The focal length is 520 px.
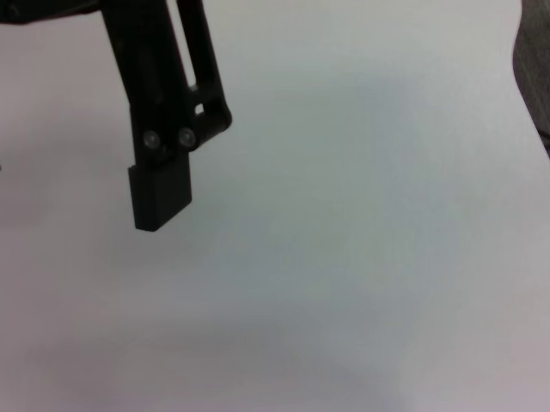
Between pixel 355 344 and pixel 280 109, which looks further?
pixel 280 109

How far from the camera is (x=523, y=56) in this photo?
121.9 cm

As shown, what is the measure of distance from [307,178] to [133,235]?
8.3cm

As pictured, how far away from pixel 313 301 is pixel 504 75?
15.2 cm

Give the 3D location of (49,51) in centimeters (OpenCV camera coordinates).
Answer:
(-10.9, -7.9, 26.2)

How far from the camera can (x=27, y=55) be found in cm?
26.1

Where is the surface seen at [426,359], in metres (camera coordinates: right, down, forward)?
(0.065, 0.062, 0.217)

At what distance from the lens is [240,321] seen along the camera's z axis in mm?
219

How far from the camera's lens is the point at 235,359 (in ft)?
0.699

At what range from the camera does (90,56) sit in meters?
0.262

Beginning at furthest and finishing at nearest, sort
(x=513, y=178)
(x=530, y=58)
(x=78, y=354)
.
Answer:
(x=530, y=58) > (x=513, y=178) > (x=78, y=354)

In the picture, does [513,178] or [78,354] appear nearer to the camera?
[78,354]

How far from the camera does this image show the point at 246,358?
0.700ft

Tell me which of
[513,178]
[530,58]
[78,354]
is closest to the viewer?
[78,354]

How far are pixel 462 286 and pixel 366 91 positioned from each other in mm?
104

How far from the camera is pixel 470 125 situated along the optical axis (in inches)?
10.10

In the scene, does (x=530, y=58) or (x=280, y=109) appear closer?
(x=280, y=109)

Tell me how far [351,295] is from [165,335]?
7.9 centimetres

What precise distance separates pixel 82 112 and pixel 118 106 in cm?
1.7

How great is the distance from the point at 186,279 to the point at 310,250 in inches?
2.19

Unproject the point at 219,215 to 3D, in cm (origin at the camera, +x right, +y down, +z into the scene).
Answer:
(-2.2, 0.2, 23.5)

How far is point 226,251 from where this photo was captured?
0.229 meters

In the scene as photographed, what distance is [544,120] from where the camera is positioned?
1157mm
